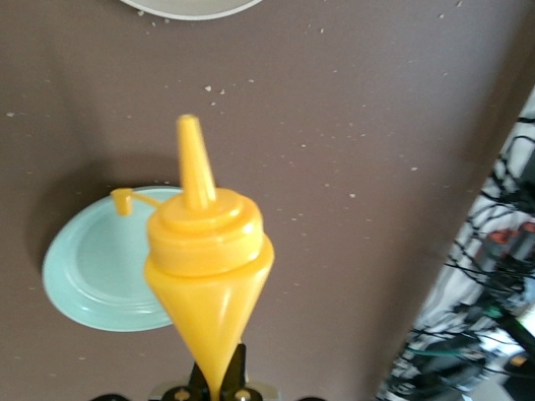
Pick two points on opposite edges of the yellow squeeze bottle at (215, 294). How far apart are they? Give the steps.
Real size ≈ 3.6 cm
Edges: (145, 276), (254, 304)
Apparent size = sqrt((254 - 145)^2 + (304 - 276)^2) = 113 px
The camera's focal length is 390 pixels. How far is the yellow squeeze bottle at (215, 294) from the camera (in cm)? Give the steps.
Depth = focal length * real size / apparent size = 390 * 3.6 / 113 = 12.4 cm
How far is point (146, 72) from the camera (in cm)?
29.9
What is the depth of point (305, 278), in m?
0.555
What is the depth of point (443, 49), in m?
0.385
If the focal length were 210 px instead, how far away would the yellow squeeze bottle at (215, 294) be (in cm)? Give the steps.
Depth = focal length * real size / apparent size = 210 * 3.6 / 113 = 6.7 cm
